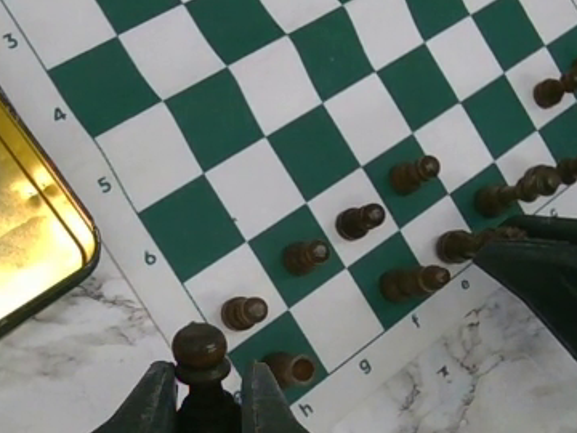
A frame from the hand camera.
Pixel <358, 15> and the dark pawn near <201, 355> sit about 10.9 inches from each other.
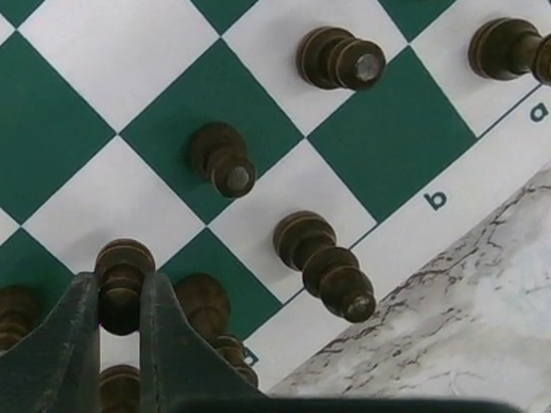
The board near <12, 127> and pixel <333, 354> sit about 4.8 inches from each other.
